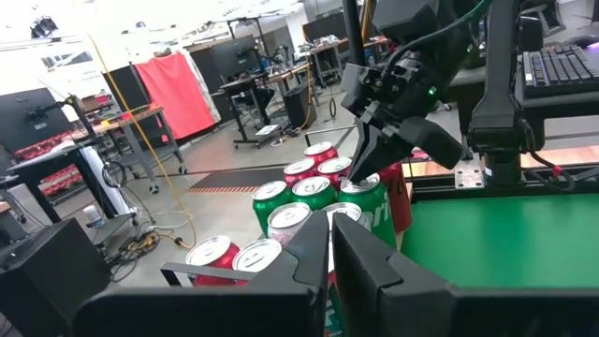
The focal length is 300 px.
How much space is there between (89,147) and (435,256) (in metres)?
3.416

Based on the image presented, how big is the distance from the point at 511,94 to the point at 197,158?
4.647 m

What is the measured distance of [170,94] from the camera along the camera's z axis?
509.6 cm

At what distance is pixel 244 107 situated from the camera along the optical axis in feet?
15.224

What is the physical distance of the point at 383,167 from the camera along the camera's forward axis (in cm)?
37.1

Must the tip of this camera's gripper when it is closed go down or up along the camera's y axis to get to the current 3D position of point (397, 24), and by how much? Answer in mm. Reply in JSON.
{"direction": "up", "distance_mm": 160}

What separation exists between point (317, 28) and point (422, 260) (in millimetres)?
5467

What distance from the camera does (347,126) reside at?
3.924m

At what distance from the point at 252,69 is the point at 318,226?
432.2 centimetres

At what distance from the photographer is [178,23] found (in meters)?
5.212

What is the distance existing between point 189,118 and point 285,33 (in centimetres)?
227.5

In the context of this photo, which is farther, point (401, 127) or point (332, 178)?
point (332, 178)

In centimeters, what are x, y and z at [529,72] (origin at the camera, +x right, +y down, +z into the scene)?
(63.2, -27.4, 83.3)

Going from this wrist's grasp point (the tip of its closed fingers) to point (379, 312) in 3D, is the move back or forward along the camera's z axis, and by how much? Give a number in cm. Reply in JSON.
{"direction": "back", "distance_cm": 5.1}

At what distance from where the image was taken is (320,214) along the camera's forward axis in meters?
0.100

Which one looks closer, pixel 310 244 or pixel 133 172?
pixel 310 244

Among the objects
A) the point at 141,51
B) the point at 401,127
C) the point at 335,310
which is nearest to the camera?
the point at 335,310

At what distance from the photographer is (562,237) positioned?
0.429m

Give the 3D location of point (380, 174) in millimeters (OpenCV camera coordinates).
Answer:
(107, 5, 416)

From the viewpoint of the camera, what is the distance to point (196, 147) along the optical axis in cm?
527.8

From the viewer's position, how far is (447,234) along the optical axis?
50.2 cm

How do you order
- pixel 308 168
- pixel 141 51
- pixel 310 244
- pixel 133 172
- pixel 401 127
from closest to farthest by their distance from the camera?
1. pixel 310 244
2. pixel 401 127
3. pixel 308 168
4. pixel 133 172
5. pixel 141 51

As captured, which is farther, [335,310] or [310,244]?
[335,310]

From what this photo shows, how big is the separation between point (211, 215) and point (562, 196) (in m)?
2.649

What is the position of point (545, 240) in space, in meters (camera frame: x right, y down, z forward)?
(0.351, 0.100, 0.433)

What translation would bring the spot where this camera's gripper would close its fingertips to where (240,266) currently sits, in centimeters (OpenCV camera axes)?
(-7.3, 7.8, 19.9)

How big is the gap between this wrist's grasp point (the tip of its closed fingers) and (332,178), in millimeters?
341
